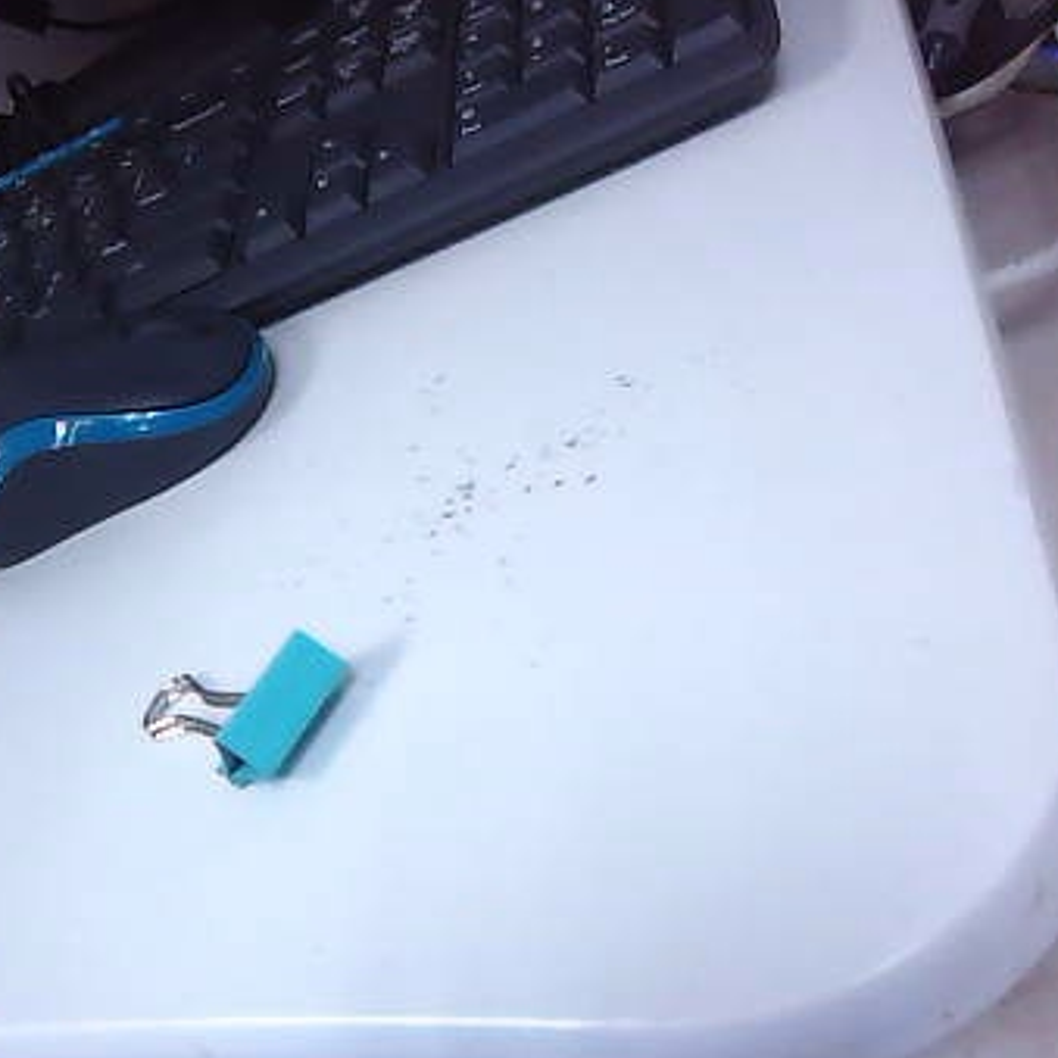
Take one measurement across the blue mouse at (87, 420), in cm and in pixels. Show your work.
Real span ≈ 4.5 cm
Opposite edges: (48, 343), (128, 502)
Span in the image = √((128 - 48)² + (502 - 343)²) = 178 px
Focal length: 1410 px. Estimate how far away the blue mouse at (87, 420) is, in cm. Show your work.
Depth = focal length × real span / span in the image = 1410 × 4.5 / 178 = 35.6 cm
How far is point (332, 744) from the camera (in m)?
0.25
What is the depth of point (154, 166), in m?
0.44
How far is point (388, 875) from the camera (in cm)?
22.1
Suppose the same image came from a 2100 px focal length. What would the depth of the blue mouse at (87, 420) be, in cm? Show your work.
Depth = focal length × real span / span in the image = 2100 × 4.5 / 178 = 53.1 cm
